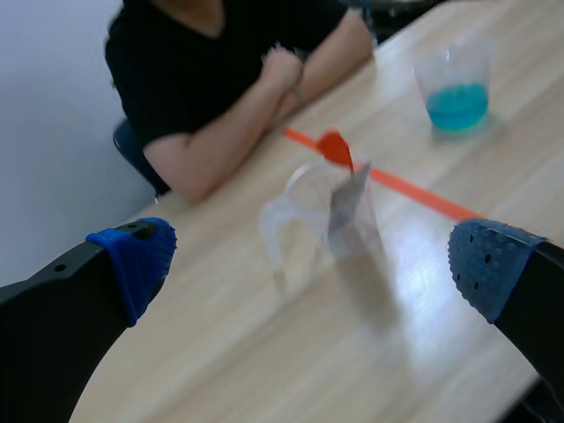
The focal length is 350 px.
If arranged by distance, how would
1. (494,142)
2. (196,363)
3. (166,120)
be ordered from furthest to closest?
(166,120) → (494,142) → (196,363)

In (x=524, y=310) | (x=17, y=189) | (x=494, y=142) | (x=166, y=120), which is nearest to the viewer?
(x=524, y=310)

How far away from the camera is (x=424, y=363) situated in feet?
0.955

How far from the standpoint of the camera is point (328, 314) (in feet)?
1.175

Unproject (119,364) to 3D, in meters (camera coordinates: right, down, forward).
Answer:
(-0.202, 0.178, 0.420)

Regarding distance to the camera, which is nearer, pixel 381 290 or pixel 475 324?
pixel 475 324

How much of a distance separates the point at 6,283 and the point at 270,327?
24.47 inches

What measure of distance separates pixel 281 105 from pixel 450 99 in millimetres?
334

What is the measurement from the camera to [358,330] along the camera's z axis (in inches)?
13.13

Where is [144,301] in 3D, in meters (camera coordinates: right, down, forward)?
(-0.040, 0.024, 0.097)

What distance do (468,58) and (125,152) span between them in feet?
2.114

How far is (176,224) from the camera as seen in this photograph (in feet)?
1.928

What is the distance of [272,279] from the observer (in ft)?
1.379

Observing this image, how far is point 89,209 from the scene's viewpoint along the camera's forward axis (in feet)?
2.662

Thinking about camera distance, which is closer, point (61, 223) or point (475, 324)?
point (475, 324)

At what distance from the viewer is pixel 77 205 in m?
0.790

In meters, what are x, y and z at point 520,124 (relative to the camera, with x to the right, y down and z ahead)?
(0.299, -0.120, 0.435)

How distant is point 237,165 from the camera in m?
0.635

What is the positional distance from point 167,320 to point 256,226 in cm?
17.2

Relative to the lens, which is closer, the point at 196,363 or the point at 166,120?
the point at 196,363

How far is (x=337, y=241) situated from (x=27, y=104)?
0.708 meters

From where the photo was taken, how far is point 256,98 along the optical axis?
637mm

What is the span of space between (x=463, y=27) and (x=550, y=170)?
0.453 meters
